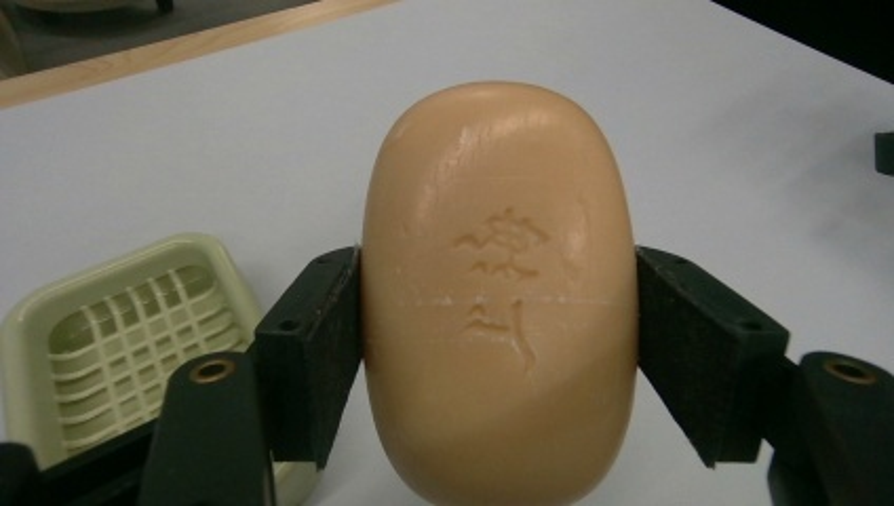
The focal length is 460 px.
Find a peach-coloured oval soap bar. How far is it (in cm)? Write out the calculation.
Pixel: (500, 260)
Edge pixels: (363, 294), (635, 294)
Size in pixels = 635 − 363 = 272 px
Physical size ≈ 5.2 cm
Depth = focal length × physical size ÷ size in pixels = 460 × 5.2 ÷ 272 = 8.8 cm
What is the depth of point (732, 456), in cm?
7.1
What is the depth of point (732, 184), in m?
0.286
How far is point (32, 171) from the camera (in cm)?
26.8
